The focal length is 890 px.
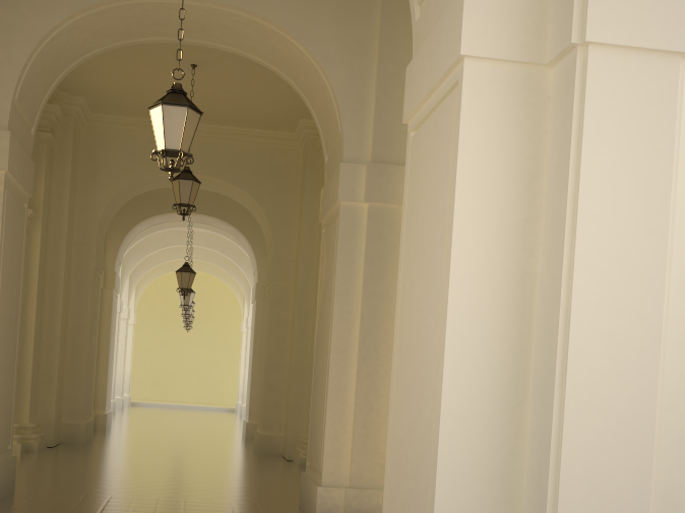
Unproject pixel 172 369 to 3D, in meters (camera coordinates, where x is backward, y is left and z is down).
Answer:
(-43.74, 8.49, 5.59)

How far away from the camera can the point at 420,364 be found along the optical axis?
590 cm

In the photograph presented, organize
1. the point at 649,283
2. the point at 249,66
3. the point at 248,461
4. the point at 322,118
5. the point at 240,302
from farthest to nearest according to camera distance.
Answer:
the point at 240,302 → the point at 248,461 → the point at 249,66 → the point at 322,118 → the point at 649,283

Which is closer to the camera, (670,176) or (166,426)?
(670,176)

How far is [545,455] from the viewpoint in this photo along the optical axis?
5.08 m

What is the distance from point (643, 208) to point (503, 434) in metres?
1.52

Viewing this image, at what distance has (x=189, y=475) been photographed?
13.2 meters

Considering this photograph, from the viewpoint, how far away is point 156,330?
43847 mm

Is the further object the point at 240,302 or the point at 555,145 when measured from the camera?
the point at 240,302

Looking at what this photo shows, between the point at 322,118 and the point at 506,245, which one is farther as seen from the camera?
the point at 322,118

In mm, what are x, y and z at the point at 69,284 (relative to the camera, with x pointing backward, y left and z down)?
(-17472, 5405, 554)

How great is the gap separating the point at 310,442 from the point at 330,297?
75.9 inches

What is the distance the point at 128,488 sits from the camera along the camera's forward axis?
11328 millimetres

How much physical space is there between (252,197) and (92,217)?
324cm

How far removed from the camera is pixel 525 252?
5.53 metres

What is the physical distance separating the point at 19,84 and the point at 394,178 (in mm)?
4179

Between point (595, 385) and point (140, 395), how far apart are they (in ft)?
132

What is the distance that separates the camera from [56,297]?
54.5ft

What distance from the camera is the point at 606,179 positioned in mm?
5238

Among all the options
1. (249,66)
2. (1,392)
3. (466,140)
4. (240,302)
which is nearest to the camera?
(466,140)

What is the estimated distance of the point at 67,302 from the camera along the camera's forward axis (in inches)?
681

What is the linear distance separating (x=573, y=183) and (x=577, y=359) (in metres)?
1.00

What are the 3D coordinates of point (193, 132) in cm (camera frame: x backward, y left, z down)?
(-825, 136, -111)
